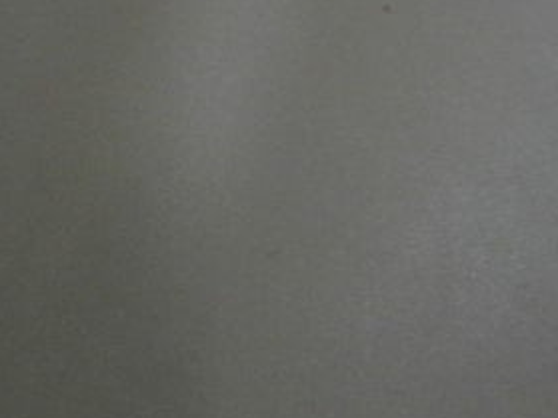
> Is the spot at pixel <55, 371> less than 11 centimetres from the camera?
no
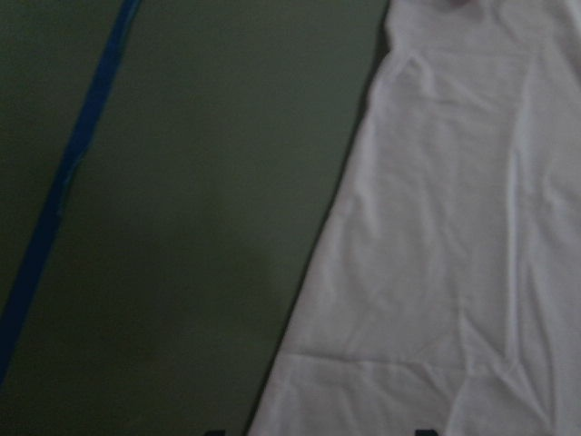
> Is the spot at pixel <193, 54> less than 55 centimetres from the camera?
yes
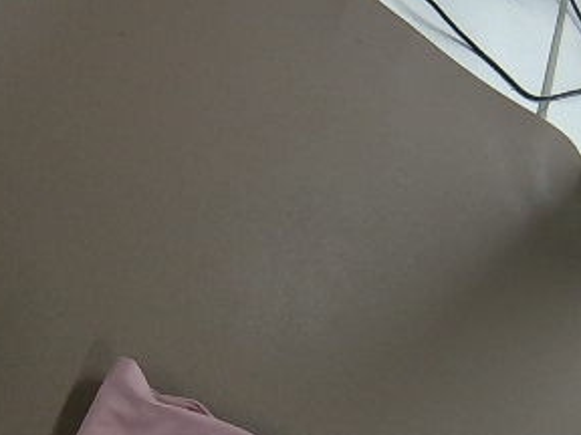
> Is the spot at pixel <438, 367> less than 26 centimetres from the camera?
no
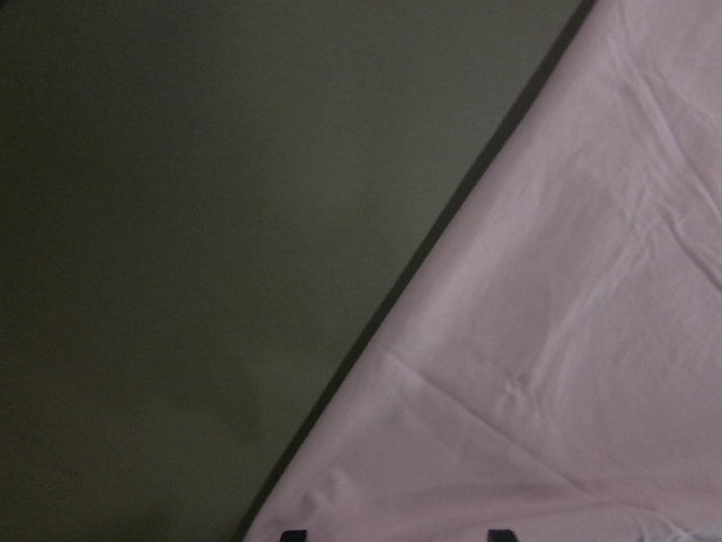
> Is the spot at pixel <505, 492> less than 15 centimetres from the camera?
no
